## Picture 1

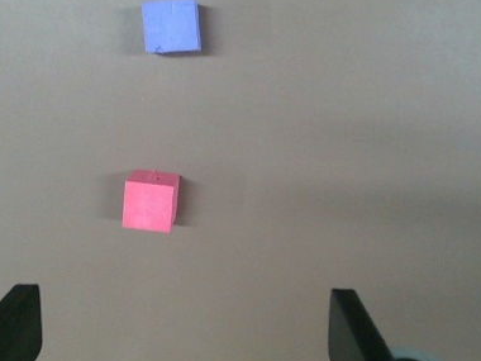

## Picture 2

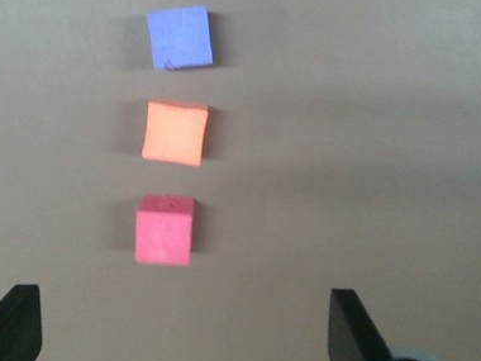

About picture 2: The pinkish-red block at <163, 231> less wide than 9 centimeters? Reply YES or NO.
YES
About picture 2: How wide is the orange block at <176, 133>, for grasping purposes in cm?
Measured across, the orange block at <176, 133> comes to 6.7 centimeters.
